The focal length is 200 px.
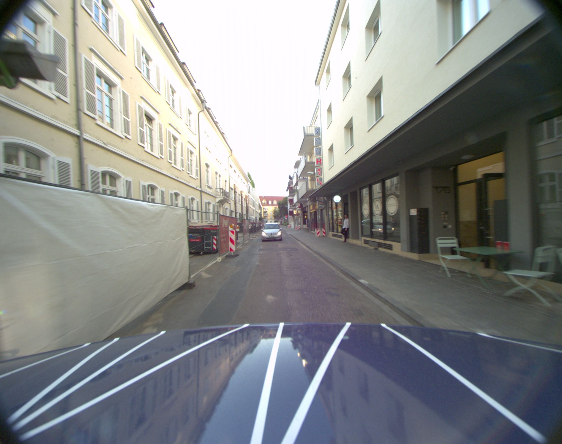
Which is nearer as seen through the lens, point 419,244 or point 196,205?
point 419,244

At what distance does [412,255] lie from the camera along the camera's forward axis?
269 inches

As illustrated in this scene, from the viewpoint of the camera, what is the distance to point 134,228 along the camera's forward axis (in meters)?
2.92

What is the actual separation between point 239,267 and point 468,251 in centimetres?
785

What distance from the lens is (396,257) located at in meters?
7.69

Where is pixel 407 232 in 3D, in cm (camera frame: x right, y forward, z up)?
(445, 699, -29)

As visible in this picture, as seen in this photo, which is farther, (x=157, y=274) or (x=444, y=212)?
(x=444, y=212)

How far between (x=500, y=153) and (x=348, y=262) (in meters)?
5.00

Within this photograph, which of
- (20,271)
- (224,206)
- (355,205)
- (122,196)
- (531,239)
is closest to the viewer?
(20,271)

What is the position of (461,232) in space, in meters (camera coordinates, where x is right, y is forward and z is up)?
(5.82, 6.42, -0.28)

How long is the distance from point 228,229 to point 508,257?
30.3 feet

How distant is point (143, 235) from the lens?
3.11m

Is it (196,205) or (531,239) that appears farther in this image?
(196,205)

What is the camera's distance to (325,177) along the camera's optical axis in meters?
17.1

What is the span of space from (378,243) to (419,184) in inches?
123

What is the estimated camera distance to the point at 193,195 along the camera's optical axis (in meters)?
17.0

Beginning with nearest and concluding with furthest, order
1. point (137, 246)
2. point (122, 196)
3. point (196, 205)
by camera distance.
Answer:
point (137, 246), point (122, 196), point (196, 205)

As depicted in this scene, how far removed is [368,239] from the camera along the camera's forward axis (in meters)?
9.98

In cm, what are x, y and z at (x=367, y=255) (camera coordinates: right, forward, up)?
(375, 867, -136)

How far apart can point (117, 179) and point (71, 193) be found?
2.34 meters

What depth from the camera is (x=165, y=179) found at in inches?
500

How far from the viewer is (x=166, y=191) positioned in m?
12.8

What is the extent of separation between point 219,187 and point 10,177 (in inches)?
831
